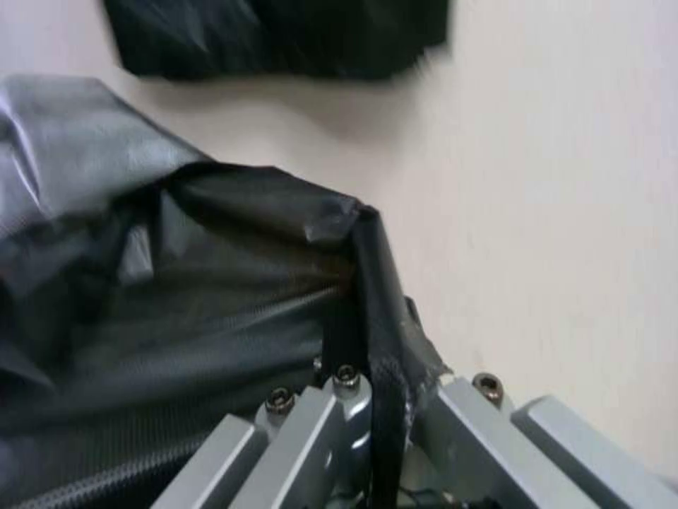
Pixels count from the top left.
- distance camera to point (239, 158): 409 mm
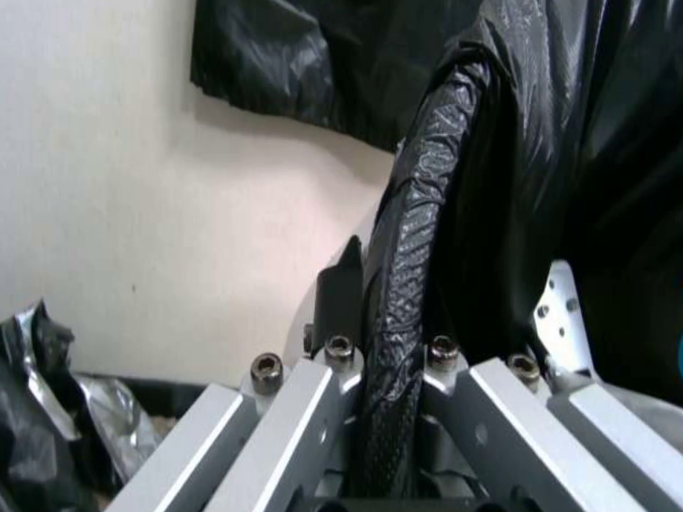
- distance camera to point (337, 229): 520 mm
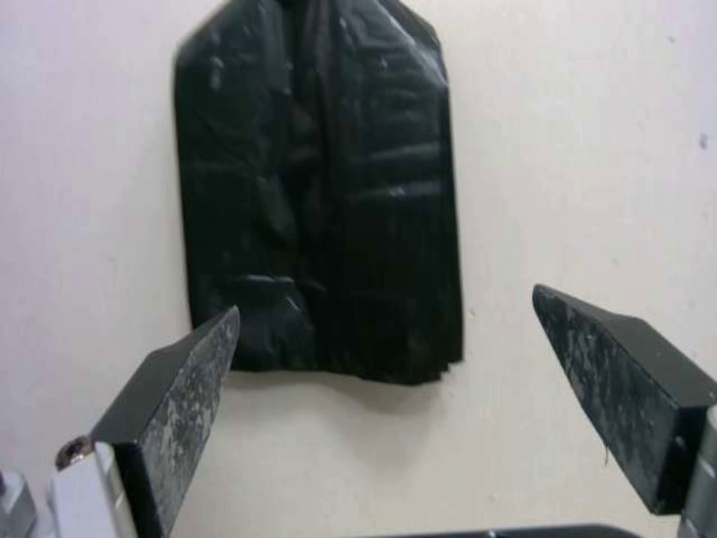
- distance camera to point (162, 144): 477 mm
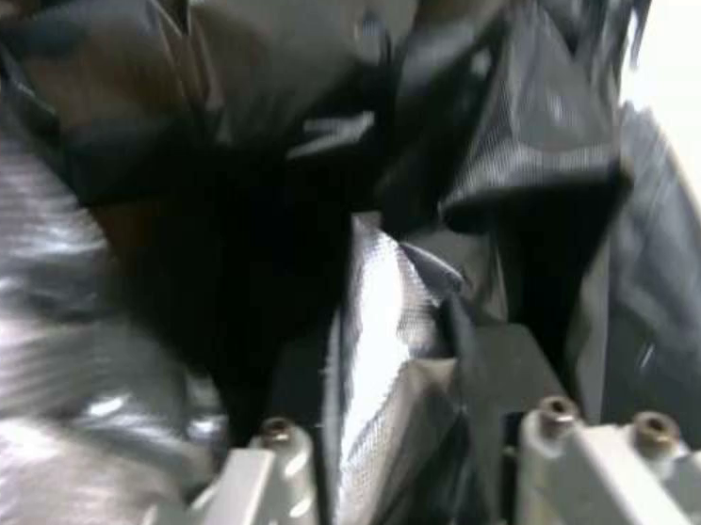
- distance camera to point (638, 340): 224 mm
